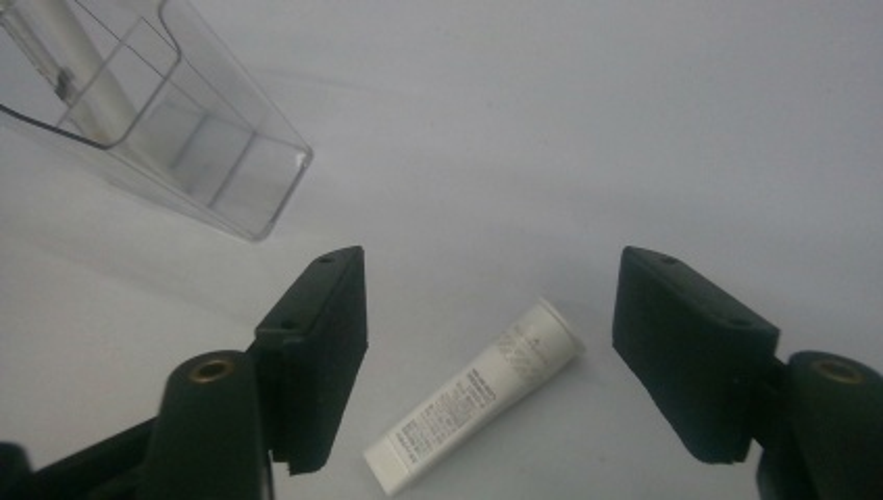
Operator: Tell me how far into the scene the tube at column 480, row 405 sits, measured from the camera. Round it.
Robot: 16 centimeters.
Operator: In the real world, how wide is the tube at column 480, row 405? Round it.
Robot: 2 centimeters.
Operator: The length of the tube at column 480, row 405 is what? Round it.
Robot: 9 centimeters.
